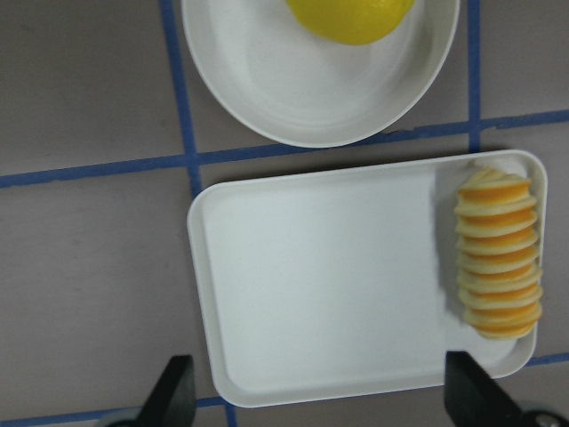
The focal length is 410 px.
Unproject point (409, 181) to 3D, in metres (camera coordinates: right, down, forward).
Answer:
(0.106, -0.027, 0.358)

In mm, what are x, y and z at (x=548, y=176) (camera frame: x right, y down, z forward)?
(231, -33, 363)

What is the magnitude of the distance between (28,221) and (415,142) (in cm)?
34.0

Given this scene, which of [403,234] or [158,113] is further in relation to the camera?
[403,234]

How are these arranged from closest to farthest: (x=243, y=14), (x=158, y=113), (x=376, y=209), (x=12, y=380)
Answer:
(x=243, y=14)
(x=158, y=113)
(x=376, y=209)
(x=12, y=380)

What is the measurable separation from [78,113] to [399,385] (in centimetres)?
38.2

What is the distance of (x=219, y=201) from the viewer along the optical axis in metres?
0.356

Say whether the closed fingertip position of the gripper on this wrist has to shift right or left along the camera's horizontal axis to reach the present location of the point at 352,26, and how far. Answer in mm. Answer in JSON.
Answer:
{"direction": "right", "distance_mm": 33}

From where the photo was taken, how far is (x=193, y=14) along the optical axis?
0.300 metres

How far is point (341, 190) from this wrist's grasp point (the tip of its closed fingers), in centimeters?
21.5

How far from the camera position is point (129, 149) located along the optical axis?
13.55 inches

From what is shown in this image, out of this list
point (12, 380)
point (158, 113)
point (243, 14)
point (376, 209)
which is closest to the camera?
point (243, 14)

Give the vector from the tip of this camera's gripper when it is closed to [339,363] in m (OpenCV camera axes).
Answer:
(0.040, 0.088, 0.242)

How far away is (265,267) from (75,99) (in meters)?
0.211

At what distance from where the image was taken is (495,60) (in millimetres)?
335

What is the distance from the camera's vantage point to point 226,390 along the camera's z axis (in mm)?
400

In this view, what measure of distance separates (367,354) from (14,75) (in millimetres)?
391

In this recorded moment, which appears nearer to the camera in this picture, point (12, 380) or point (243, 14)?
point (243, 14)

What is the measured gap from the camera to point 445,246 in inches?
14.76

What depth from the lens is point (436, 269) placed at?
1.248 ft

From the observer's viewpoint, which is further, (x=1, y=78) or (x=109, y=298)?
(x=109, y=298)

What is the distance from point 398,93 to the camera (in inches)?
12.76

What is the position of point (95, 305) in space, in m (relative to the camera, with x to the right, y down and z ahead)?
(-0.175, 0.084, 0.379)

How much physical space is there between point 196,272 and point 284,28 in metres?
0.215

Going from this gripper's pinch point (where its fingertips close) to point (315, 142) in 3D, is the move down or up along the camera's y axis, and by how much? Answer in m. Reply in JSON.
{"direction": "up", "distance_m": 0.113}

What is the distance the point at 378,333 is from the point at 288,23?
285 mm

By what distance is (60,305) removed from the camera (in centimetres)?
37.8
